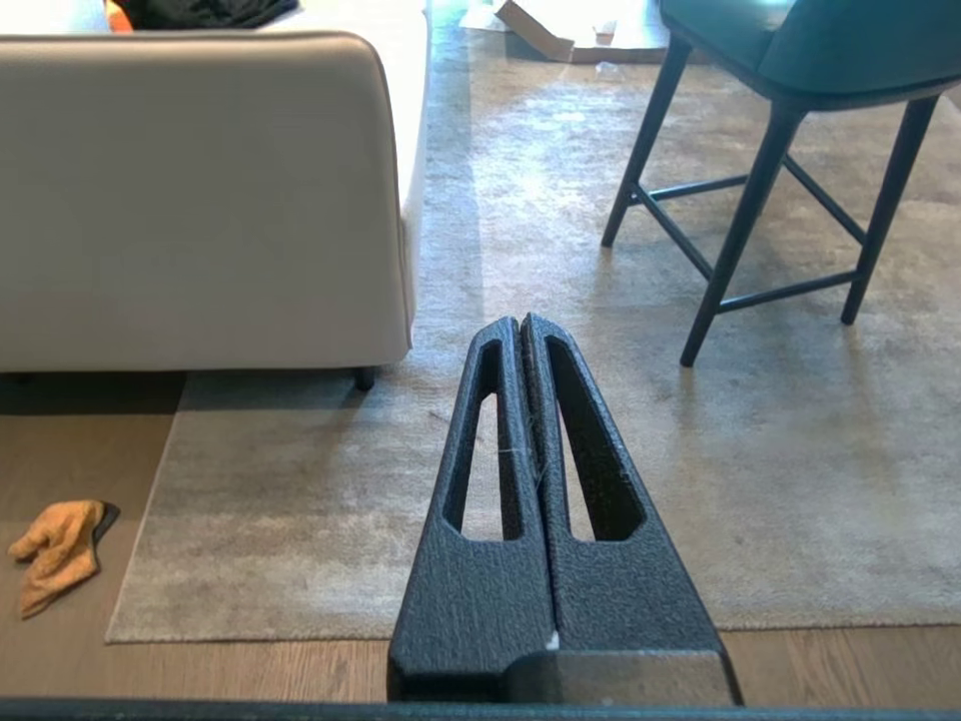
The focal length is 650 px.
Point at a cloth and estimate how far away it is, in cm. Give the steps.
Pixel: (57, 553)
Edges: (37, 514), (82, 582)
Span in the image = √((82 − 37)² + (582 − 514)²) = 82 px
Actual span ≈ 12.7 cm
Distance from the camera = focal length × actual span / span in the image = 650 × 12.7 / 82 = 100.7 cm
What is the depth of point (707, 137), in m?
1.714
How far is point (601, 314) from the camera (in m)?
1.322
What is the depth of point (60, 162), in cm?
74.9
